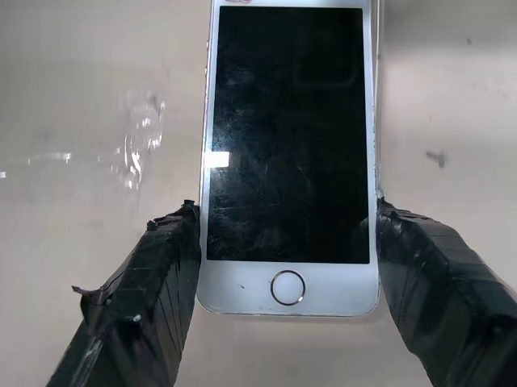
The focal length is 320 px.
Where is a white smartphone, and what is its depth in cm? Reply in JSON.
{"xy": [289, 157], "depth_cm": 10.2}
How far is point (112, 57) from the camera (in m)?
0.120
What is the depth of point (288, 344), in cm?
10.1
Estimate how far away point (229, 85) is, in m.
0.108
